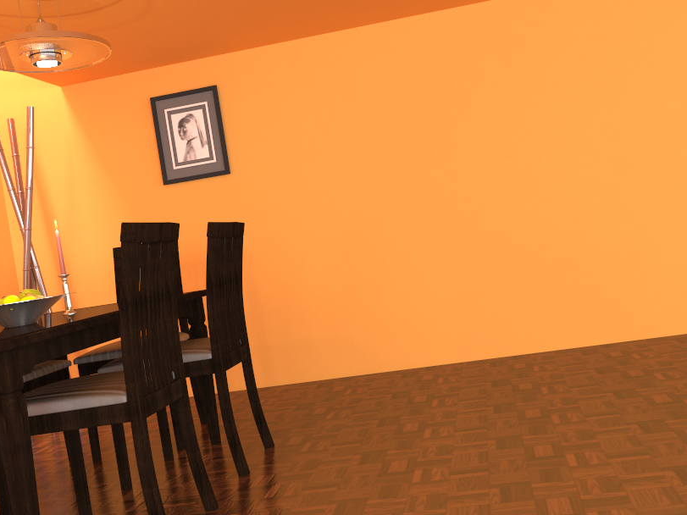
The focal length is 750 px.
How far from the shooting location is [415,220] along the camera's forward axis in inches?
145

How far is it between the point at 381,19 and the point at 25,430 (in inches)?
103

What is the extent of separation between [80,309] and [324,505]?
4.35 feet

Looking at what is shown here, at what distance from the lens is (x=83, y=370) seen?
2.85 meters

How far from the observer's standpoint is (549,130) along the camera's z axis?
140 inches

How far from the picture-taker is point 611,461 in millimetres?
1955

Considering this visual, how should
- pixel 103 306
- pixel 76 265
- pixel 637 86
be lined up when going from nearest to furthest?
pixel 103 306
pixel 637 86
pixel 76 265

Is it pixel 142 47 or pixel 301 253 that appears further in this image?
pixel 301 253

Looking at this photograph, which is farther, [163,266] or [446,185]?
[446,185]

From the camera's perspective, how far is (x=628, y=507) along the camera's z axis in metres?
1.64

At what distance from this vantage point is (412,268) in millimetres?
3709

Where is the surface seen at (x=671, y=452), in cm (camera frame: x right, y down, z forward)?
(85, 51, 194)

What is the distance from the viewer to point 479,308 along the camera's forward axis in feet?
12.0

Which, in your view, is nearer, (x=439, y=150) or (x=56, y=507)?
(x=56, y=507)

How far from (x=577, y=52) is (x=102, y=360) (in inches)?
99.1

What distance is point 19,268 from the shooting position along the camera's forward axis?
161 inches

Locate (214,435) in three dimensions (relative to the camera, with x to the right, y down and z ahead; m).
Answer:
(-0.48, 0.66, 2.82)

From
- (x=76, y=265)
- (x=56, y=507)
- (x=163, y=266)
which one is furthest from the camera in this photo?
(x=76, y=265)

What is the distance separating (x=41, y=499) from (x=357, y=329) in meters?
1.72

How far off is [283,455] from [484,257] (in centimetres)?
157

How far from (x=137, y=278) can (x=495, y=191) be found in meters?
2.18

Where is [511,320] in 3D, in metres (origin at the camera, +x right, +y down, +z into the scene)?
(0.81, 0.31, 3.63)

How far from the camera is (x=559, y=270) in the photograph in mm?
3582
